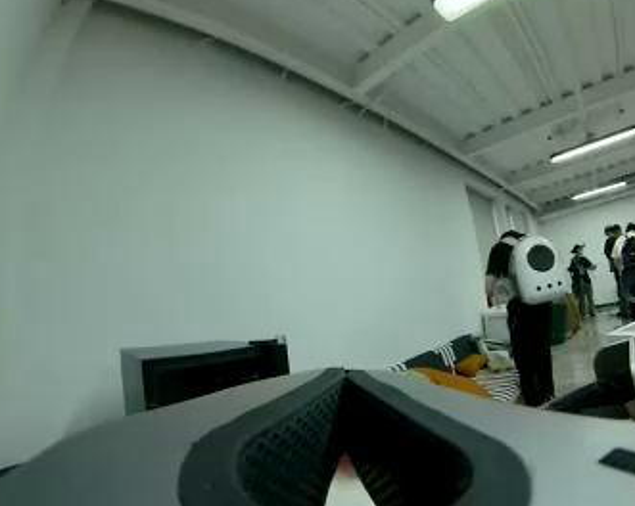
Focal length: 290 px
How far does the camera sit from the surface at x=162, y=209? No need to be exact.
1.3 m
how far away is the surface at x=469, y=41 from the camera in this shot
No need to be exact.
1.7 m
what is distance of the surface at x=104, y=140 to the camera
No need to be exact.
1.1 m
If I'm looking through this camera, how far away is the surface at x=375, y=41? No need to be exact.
1.7 m
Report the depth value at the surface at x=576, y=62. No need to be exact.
1.7 m
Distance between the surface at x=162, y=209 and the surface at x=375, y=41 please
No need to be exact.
1.8 m
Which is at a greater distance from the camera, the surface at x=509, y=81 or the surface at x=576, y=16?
the surface at x=509, y=81
